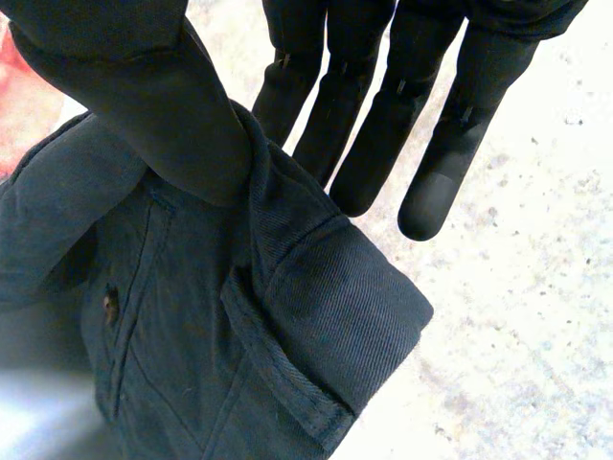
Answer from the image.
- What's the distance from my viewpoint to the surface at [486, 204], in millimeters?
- Close to 581 millimeters.
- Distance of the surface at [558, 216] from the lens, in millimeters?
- I'd say 543 millimeters.
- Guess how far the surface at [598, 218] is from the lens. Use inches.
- 20.6 inches from the camera.
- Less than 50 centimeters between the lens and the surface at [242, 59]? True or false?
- False.
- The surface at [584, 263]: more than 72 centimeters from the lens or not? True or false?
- False.
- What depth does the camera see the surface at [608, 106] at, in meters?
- The surface at [608, 106] sits about 0.523 meters away.
